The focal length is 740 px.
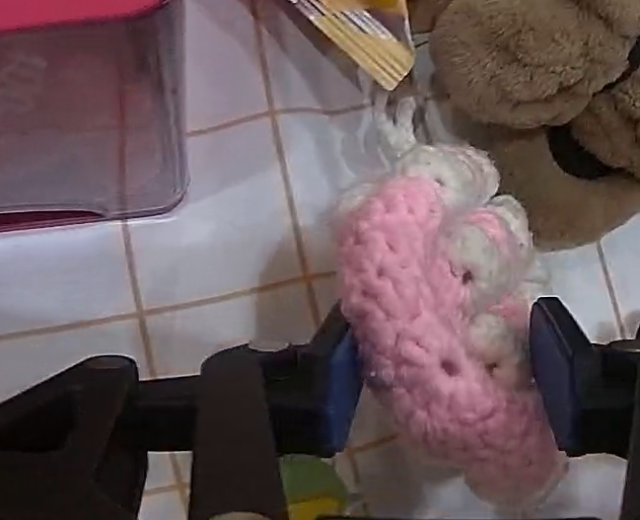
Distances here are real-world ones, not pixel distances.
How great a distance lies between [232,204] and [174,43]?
0.310 ft

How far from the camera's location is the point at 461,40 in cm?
16.9

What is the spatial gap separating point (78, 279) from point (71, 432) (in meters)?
0.113

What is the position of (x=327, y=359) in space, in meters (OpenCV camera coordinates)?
(0.001, 0.015, 0.114)

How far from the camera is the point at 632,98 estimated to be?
179 mm

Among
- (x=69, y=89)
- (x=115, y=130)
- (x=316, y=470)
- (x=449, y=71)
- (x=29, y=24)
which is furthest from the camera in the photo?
(x=316, y=470)

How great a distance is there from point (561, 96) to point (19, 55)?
0.133 metres

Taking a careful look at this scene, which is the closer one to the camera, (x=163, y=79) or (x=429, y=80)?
(x=163, y=79)

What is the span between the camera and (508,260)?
13.6 cm

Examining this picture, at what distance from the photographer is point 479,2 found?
16.6 centimetres

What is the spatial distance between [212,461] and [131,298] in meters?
0.128

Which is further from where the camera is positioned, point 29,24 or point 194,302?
point 194,302

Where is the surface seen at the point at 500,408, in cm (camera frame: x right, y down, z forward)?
(3.1, 2.7, 12.6)

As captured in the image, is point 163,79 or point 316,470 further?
point 316,470

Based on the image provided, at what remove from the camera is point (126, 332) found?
0.200 meters

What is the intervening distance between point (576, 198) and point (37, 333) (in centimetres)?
16.3

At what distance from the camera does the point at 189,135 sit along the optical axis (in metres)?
0.210

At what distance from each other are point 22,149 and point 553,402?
11.6 cm

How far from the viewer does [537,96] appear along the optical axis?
0.565 ft

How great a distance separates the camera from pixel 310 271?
20.9 centimetres

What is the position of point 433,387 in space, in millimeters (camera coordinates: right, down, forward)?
(19, 22, 126)

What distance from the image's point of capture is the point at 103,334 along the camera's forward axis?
0.652ft

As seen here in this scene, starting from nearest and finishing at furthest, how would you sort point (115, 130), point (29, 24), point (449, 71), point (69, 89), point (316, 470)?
point (29, 24), point (69, 89), point (115, 130), point (449, 71), point (316, 470)
